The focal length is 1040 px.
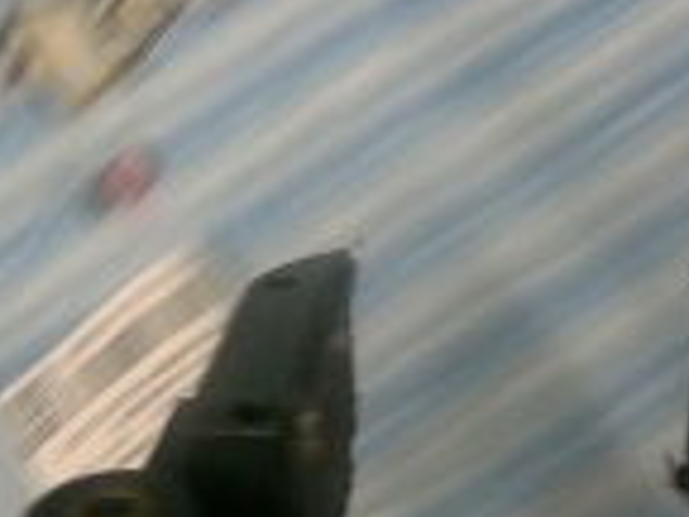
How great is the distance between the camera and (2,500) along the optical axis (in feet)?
0.542

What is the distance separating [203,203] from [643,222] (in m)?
0.072

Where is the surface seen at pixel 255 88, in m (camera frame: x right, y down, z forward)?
(-0.015, -0.029, 0.180)

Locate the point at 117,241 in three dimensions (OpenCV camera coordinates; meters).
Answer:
(-0.037, -0.003, 0.175)

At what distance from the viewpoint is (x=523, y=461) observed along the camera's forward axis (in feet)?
0.512

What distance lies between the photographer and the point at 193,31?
185 millimetres

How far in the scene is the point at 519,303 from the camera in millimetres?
163

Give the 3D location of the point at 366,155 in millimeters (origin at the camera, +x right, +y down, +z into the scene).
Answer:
(4, -17, 174)

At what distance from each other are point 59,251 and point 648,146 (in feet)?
0.323

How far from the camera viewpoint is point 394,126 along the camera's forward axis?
17.5 centimetres

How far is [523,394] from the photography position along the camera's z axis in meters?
0.159

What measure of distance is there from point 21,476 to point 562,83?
108 millimetres

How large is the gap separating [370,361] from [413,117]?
0.138 ft

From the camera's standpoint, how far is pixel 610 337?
160 millimetres

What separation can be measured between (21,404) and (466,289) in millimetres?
73

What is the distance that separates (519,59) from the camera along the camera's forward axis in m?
0.175

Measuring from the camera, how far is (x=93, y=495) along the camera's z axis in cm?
7.4

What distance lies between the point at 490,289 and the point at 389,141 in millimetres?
30
